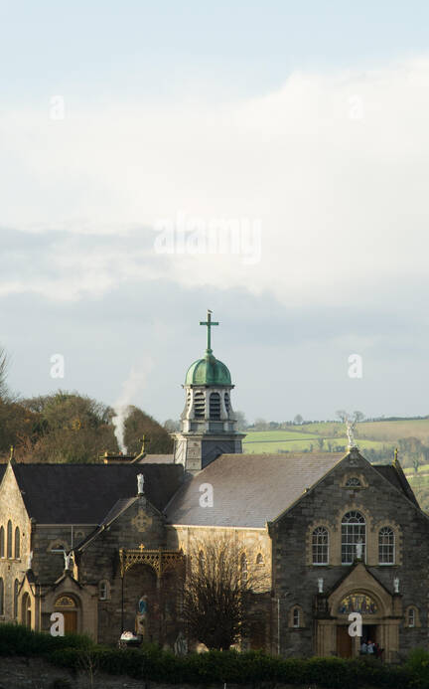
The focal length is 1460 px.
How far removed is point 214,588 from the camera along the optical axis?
72046 millimetres

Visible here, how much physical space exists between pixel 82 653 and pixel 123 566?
14.9m

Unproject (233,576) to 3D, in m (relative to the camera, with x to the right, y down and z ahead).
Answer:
(0.96, 11.47, 73.10)

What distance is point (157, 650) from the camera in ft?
218

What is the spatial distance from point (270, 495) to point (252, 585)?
496cm

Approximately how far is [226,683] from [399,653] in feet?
38.4

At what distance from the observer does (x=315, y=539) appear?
7361cm

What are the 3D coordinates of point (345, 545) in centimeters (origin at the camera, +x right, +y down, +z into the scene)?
(657, 1010, 7419)

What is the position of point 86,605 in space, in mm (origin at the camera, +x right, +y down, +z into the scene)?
(-6782, 13878, 78413)

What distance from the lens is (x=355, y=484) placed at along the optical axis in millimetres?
74825

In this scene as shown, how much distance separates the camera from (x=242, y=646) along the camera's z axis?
72.5 m

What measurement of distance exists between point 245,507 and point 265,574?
189 inches

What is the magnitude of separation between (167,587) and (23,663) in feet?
51.6

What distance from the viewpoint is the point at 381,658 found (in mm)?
73046

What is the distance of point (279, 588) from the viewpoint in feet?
238

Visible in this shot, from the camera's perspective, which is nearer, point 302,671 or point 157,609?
point 302,671

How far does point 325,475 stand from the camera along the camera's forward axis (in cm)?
7442

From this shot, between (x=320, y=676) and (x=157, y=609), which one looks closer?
(x=320, y=676)

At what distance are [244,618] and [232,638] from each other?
3.63 ft

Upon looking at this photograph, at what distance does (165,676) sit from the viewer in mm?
65709
